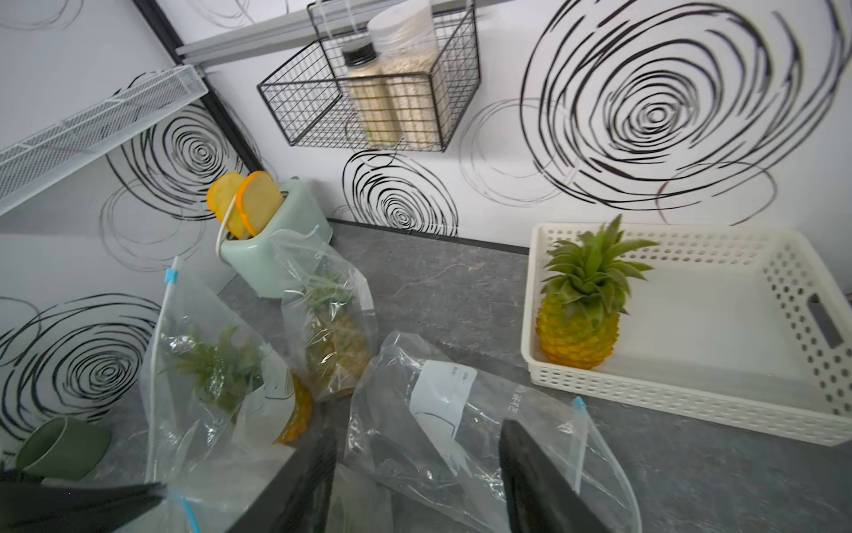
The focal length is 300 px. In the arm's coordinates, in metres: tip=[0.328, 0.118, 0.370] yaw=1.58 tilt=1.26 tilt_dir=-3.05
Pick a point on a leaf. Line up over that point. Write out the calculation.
Leaf: pixel (617, 250)
Where the gripper would land: below the picture
Gap right in the picture: about 0.174 m
Gap up in the picture: about 0.199 m
Picture right, in the arm's axes = (cos(yaw), sin(yaw)) = (cos(1.58), sin(1.58)) = (-0.009, 1.000)
Picture up, in the arm's axes = (-sin(yaw), cos(yaw)) = (-1.000, -0.009)
Move = gap right * picture right + gap up * picture up = 0.174 * (-0.009, 1.000) + 0.199 * (-1.000, -0.009) = (-0.201, 0.172) m
New position = tip + move = (0.328, 0.118) + (-0.201, 0.172) = (0.127, 0.290) m
Distance to move = sqrt((-0.201)^2 + 0.172^2) = 0.265 m
Lined up before the move (within 0.02 m)? 0.265 >= 0.02, so no
